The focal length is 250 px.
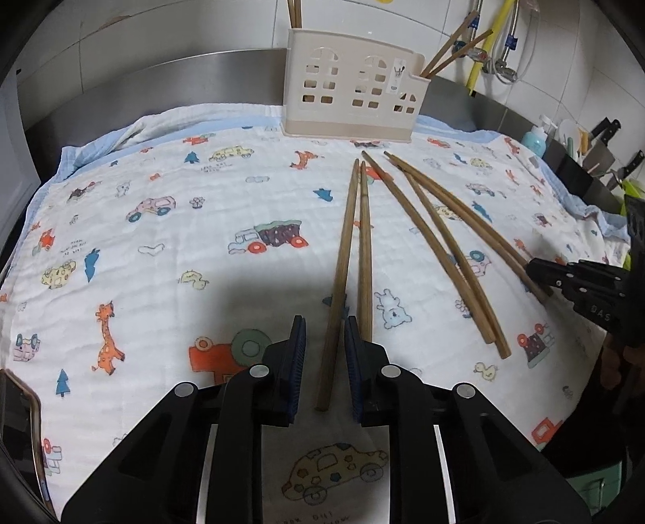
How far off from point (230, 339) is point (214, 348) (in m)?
0.010

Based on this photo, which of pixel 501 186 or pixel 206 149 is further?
pixel 501 186

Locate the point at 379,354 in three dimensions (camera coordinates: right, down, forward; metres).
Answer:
(0.021, 0.036, 0.088)

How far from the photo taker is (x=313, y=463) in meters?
0.086

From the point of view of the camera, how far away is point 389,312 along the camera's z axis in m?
0.145

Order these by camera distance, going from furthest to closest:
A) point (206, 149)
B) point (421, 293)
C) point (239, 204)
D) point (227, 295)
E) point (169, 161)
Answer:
1. point (206, 149)
2. point (169, 161)
3. point (239, 204)
4. point (421, 293)
5. point (227, 295)

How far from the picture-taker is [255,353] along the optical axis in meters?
0.118

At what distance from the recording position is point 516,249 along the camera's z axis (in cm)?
20.6

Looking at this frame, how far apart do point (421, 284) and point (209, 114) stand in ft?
1.142

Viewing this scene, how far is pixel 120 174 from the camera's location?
0.204 meters

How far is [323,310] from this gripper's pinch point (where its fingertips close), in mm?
11

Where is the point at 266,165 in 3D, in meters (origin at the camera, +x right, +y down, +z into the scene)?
(-0.059, -0.096, 0.231)

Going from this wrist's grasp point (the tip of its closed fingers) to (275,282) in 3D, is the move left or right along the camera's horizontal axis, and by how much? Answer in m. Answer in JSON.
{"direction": "left", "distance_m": 0.030}

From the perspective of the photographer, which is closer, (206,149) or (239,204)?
(239,204)

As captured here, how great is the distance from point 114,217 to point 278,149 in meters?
0.189

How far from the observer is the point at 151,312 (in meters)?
0.119

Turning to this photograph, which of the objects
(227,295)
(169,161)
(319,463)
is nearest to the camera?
(319,463)

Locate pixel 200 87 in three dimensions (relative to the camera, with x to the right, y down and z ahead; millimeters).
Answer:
(-183, -255, 266)

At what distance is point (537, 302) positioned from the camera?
16.3 cm

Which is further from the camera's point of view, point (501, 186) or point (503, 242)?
point (501, 186)

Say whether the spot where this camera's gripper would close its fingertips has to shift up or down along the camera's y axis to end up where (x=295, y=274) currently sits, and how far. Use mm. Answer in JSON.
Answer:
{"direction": "up", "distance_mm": 26}

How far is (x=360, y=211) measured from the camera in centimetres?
20.1

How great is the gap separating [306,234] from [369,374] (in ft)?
0.387

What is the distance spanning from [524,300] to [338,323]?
168 mm

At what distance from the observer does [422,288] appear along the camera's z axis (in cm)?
15.9

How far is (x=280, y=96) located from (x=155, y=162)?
0.219 meters

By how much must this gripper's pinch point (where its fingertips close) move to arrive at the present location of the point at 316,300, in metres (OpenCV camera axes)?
(-0.005, -0.012, 0.013)
